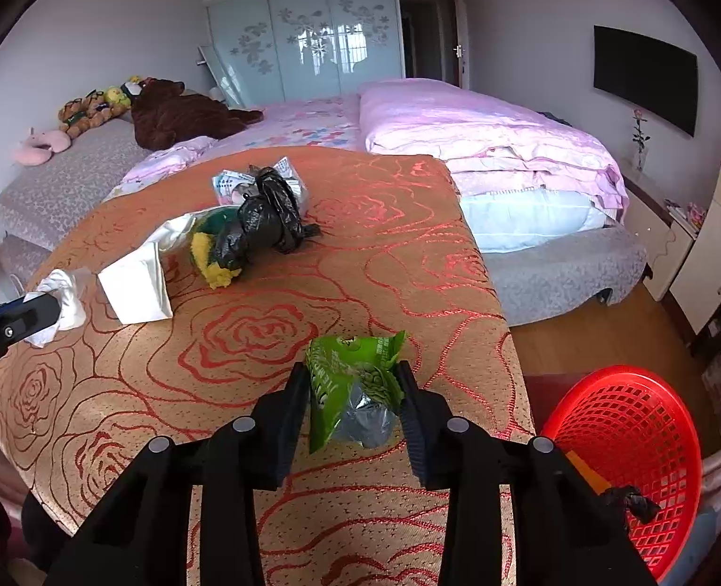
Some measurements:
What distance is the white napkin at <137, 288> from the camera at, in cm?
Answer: 13.9cm.
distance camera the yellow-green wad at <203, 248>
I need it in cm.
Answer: 16.5cm.
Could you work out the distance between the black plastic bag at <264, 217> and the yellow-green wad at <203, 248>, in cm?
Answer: 4.7cm.
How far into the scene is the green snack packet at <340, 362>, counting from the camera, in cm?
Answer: 11.1cm.
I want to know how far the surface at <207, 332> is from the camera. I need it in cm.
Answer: 15.3cm.
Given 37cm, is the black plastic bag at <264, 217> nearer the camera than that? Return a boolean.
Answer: True
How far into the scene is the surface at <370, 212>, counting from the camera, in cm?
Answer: 23.3cm.
